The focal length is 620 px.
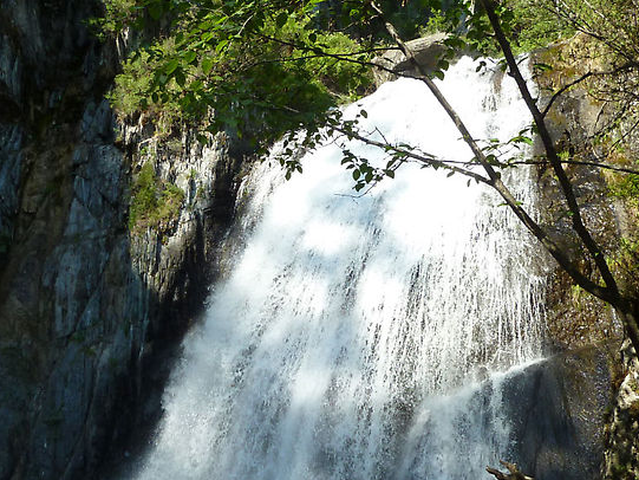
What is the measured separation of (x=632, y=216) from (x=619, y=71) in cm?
635

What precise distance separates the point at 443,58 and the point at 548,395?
19.8 ft

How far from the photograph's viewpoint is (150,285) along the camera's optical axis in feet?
46.9

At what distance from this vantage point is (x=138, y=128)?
52.8 feet

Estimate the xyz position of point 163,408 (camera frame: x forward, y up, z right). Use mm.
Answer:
(12878, -3636, -3367)

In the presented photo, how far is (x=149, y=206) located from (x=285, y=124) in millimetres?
11831

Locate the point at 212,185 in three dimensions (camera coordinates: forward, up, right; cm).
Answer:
(1546, 135, -270)

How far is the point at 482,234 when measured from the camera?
11.2 meters

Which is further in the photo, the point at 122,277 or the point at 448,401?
the point at 122,277

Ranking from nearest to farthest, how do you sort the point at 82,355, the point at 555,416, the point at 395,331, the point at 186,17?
the point at 186,17 < the point at 555,416 < the point at 395,331 < the point at 82,355

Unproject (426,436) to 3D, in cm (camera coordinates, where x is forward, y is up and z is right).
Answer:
(918, -297, 161)

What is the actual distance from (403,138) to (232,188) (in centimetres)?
449

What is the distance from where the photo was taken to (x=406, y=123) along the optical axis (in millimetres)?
16394

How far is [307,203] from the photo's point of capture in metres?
14.8

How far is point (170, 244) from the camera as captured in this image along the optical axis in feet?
47.9

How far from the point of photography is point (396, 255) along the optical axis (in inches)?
476

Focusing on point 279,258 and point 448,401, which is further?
point 279,258

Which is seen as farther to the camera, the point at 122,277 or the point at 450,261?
the point at 122,277

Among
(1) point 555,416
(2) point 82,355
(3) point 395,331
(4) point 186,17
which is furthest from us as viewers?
(2) point 82,355

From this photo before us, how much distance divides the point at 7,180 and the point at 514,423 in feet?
45.8

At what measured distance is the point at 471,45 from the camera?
4275 mm

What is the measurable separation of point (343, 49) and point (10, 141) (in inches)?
368

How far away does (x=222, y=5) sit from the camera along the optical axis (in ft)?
11.6
